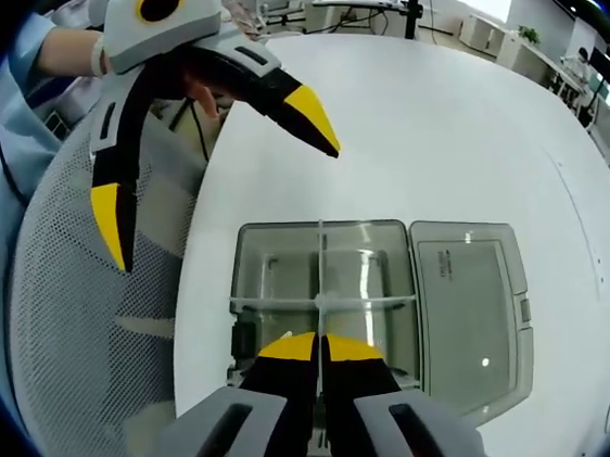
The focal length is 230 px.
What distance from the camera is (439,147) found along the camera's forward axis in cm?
23.4

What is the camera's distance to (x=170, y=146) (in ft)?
0.713

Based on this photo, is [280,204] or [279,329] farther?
[280,204]

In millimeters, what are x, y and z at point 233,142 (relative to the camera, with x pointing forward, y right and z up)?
(269, -91, 109)

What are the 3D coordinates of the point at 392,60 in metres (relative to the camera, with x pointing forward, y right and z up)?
(0.360, 0.175, 0.354)

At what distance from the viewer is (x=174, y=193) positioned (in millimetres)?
228

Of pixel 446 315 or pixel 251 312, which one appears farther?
pixel 251 312

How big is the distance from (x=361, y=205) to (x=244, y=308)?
0.135 metres

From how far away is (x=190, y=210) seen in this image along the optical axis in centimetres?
24.5

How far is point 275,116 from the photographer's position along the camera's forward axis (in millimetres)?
131

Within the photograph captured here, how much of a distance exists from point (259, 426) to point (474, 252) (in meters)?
0.185

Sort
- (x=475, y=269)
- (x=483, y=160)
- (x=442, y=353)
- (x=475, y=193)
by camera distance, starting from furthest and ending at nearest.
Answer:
(x=483, y=160), (x=475, y=193), (x=475, y=269), (x=442, y=353)

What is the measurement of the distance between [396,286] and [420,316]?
36mm

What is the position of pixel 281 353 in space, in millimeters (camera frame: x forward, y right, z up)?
(84, -10, -51)

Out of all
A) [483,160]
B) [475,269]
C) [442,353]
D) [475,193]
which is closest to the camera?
[442,353]

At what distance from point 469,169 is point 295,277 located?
232 mm

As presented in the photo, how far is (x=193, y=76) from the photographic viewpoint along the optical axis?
0.126m

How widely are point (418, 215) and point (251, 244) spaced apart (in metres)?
0.151

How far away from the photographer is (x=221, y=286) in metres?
0.188

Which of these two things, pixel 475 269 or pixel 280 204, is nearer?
pixel 475 269

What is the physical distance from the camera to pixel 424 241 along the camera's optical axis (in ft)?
0.502

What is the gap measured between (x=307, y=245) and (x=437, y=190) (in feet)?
0.479

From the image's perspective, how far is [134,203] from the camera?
107 mm
